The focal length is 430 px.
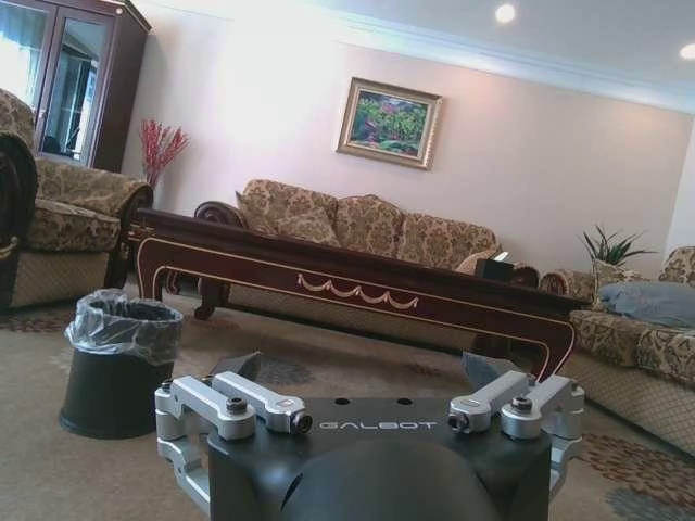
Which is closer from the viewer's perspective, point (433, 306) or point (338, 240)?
point (433, 306)

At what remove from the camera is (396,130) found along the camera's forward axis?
3.619m

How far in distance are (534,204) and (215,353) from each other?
3016mm

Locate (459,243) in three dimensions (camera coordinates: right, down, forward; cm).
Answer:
(91.2, -15.1, 330.3)

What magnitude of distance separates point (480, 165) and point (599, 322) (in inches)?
78.33

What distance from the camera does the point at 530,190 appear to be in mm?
3620

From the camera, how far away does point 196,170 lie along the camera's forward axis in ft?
11.913

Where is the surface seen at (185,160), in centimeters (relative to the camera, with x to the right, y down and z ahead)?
(-134.6, -88.3, 362.9)

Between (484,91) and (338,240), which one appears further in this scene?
(484,91)

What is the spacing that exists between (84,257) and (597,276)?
265.1 centimetres

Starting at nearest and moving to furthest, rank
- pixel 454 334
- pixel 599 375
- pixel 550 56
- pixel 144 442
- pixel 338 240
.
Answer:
pixel 144 442, pixel 599 375, pixel 454 334, pixel 338 240, pixel 550 56

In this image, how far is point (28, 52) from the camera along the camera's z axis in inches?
128.36

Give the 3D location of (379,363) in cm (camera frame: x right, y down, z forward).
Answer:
(18.3, 49.5, 210.4)

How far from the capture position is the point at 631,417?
176.0cm

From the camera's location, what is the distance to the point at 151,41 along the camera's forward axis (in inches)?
142.38

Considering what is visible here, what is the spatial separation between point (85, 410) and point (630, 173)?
420.8 cm

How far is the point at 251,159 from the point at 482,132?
198.8cm

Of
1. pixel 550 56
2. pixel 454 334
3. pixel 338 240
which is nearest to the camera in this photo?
pixel 454 334

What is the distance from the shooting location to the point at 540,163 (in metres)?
3.618

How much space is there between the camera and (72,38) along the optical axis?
10.605ft

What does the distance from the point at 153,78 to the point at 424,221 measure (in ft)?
8.537

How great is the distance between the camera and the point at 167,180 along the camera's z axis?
3.629m

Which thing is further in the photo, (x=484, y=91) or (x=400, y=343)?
(x=484, y=91)
